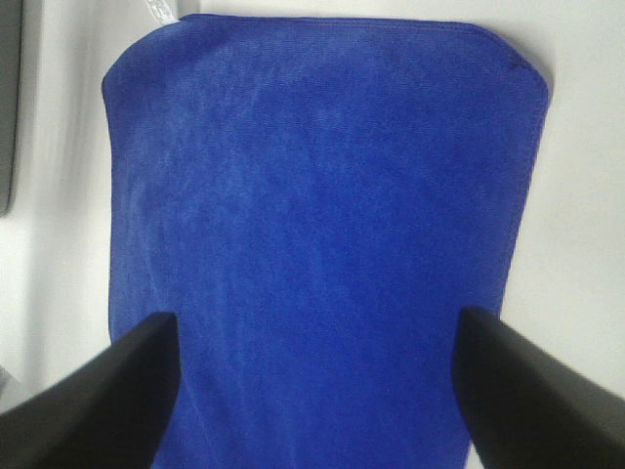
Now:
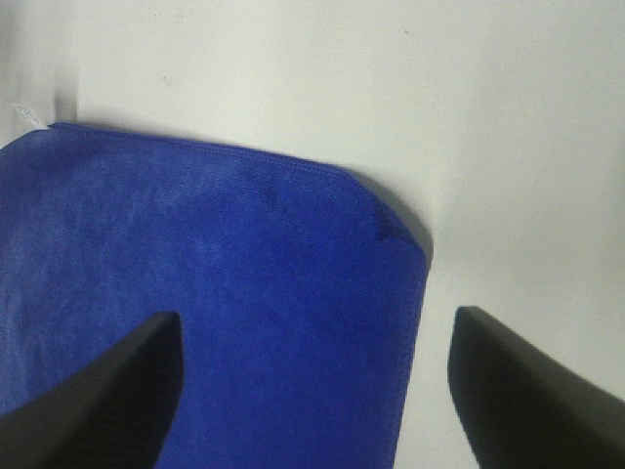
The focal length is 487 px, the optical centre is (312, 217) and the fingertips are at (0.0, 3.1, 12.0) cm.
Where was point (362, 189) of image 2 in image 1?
[487, 37]
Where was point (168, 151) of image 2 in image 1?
[292, 31]
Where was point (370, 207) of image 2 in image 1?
[494, 53]
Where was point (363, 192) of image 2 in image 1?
[488, 40]
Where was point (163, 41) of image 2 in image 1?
out of view
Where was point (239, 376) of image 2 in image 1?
[358, 224]
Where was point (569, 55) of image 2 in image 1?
out of view
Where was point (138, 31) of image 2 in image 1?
out of view
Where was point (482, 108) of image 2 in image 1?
out of view
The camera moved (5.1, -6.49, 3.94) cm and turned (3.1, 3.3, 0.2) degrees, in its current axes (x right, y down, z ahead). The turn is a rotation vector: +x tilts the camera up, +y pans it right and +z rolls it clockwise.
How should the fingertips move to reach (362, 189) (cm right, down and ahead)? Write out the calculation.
Match in image 1: (487, 37)
Lens distortion: small
Without the rotation = (487, 37) rotated by (-3.1, -3.3, -0.2) degrees = (453, 69)
Parallax in y = 69 - 189 = -120 px
Pixels from centre = 69 - 217 = -148 px
Depth = (focal length * move down - pixels from centre * move ahead) / parallax = (487 * (-6.49) - (-148) * 3.94) / (-120) = (-3160.63 - (-583.12)) / (-120) = -2577.51 / (-120) = 21.5 cm
Right of the camera = (x - centre x) * depth / focal length = (362 - 312) * 21.5 / 487 = 2.2 cm
Down from the camera = (y - centre y) * depth / focal length = (189 - 217) * 21.5 / 487 = -1.2 cm
Offset = (right, down, depth) - fingertips = (2.2, -1.2, 21.5) - (0.0, 3.1, 12.0) = (2.2, -4.3, 9.5) cm
Between the fingers? no
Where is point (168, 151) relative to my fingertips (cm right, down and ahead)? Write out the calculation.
Match in image 1: (292, 31)
Lens distortion: small
Without the rotation = (292, 31) rotated by (-3.1, -3.3, -0.2) degrees = (264, 60)
Parallax in x = 264 - 168 = 96 px
Pixels from centre = 264 - 312 = -48 px
Depth = (focal length * move right - pixels from centre * move ahead) / parallax = (487 * 5.1 - (-48) * 3.94) / 96 = (2483.7 - (-189.12)) / 96 = 2672.82 / 96 = 27.8 cm
Right of the camera = (x - centre x) * depth / focal length = (168 - 312) * 27.8 / 487 = -8.2 cm
Down from the camera = (y - centre y) * depth / focal length = (151 - 217) * 27.8 / 487 = -3.8 cm
Offset = (right, down, depth) - fingertips = (-8.2, -3.8, 27.8) - (0.0, 3.1, 12.0) = (-8.2, -6.9, 15.8) cm
Between the fingers? no
